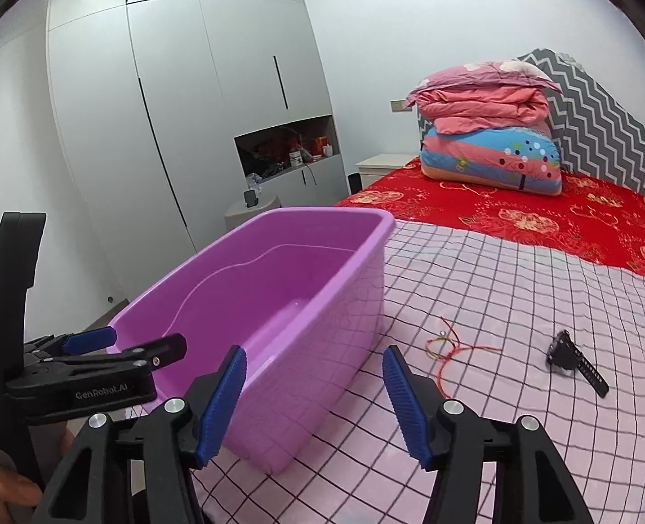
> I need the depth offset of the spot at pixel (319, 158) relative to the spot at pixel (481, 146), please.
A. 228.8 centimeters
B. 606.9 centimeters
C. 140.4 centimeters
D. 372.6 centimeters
C.
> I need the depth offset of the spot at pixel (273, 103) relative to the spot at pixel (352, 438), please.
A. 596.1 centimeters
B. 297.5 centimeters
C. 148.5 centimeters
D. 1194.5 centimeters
C.
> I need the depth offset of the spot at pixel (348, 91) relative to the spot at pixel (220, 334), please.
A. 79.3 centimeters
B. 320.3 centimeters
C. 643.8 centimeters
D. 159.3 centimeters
D.
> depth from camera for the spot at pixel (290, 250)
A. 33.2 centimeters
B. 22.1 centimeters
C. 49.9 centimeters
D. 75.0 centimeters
C.
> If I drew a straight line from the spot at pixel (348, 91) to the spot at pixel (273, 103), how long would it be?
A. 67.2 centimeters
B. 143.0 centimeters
A.
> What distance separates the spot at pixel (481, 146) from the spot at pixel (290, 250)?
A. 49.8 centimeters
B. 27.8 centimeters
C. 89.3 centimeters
C.
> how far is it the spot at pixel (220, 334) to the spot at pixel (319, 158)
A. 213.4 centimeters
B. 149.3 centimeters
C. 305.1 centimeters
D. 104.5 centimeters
A.
